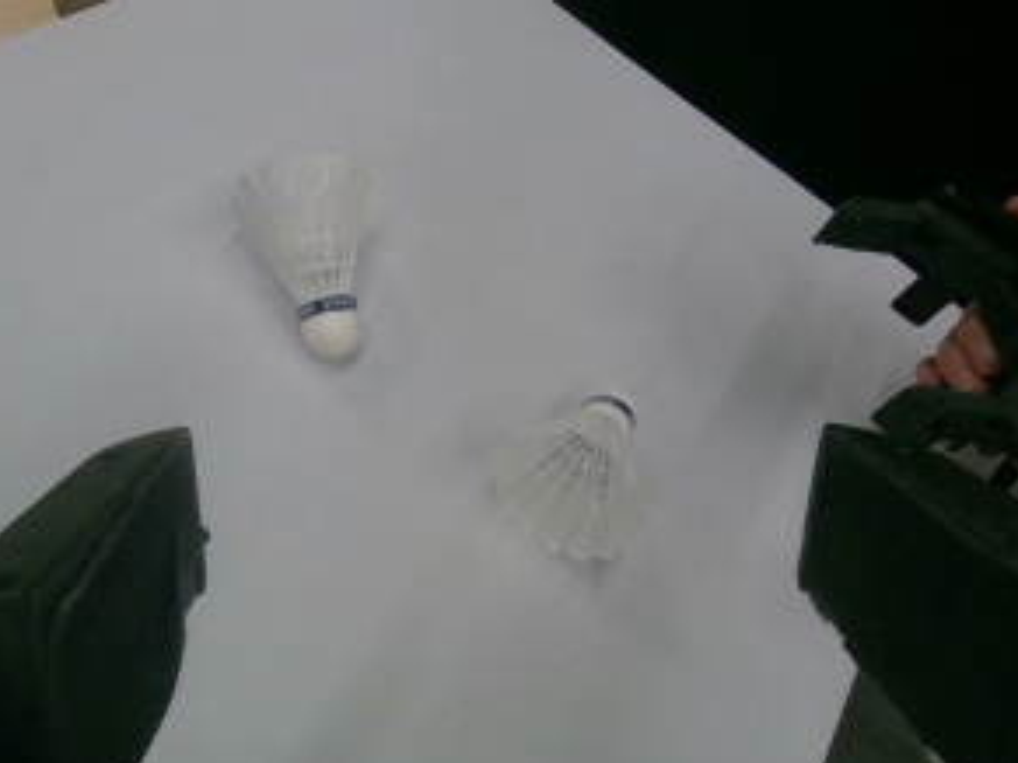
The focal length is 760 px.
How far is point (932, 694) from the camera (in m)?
0.070
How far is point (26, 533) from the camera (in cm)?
7.0
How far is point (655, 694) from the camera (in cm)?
30.9
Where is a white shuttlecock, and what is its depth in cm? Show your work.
Location: (299, 197)
Opposite edges: (302, 159), (302, 337)
Size in pixels = 337 - 159 = 178 px
True size ≈ 7.3 cm
Distance from the camera = focal length × true size / size in pixels = 760 × 7.3 / 178 = 31.2 cm
